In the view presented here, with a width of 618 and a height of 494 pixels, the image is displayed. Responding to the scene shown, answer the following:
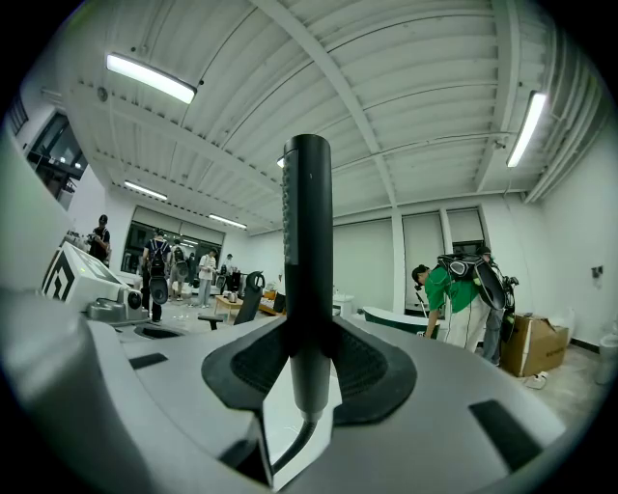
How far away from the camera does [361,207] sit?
125.26 inches

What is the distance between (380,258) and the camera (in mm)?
3019

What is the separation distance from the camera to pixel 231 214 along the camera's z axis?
4199 millimetres

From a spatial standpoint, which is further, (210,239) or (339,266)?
(210,239)

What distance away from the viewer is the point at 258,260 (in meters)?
5.293

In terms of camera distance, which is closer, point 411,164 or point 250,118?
point 250,118

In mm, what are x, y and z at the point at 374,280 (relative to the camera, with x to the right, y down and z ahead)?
(1359, 757, 2993)

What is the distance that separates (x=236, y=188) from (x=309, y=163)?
11.936ft

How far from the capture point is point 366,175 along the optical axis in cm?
233.0

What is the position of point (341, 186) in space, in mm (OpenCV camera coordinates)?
(586, -1173, 2750)

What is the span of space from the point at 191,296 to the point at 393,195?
6361 millimetres

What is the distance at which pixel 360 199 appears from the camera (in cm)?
310.0

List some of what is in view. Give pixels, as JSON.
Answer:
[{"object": "hose", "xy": [293, 449]}]

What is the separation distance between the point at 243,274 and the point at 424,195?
243.33 inches

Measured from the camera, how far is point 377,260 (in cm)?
306.0

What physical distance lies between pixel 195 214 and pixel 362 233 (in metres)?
5.514

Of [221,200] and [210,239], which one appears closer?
[221,200]

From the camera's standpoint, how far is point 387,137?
153.2 centimetres
